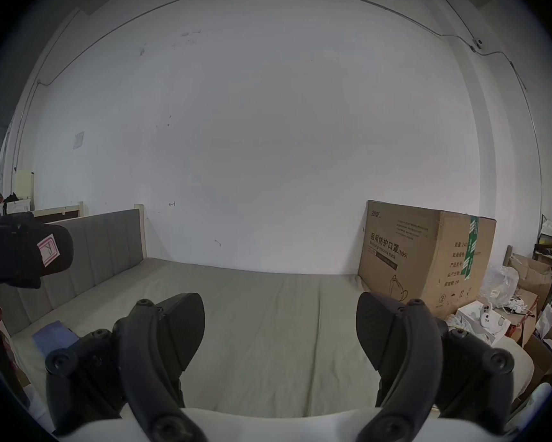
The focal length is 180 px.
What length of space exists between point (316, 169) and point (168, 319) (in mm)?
1056

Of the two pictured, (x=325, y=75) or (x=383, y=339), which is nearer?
(x=383, y=339)

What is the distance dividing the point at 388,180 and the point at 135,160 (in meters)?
1.763

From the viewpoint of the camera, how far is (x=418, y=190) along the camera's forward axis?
3.249 feet

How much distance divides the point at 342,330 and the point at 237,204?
850 mm

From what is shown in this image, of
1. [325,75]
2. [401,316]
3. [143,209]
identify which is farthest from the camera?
[143,209]

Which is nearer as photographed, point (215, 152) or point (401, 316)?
point (401, 316)

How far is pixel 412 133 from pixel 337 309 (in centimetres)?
122.6

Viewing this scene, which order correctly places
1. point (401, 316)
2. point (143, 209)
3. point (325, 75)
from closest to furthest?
point (401, 316) → point (325, 75) → point (143, 209)

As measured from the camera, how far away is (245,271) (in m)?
1.091

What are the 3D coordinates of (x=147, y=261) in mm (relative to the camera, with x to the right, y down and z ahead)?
(-888, 283, 1036)

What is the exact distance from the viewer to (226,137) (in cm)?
99.9

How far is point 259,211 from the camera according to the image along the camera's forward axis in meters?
1.066

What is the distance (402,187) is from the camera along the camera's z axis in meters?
0.999

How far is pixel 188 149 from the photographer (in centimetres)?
101.1

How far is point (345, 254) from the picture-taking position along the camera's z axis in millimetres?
1097

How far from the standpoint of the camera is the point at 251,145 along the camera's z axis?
1.006 meters

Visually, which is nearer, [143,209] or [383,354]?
[383,354]

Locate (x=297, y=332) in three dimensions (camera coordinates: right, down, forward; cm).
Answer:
(7.7, 40.5, 57.9)

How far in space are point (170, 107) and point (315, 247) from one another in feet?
4.491

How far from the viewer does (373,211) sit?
38.60 inches

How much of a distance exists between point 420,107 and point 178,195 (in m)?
1.841

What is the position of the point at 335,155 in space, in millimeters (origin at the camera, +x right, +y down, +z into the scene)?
(356, -389, 1006)
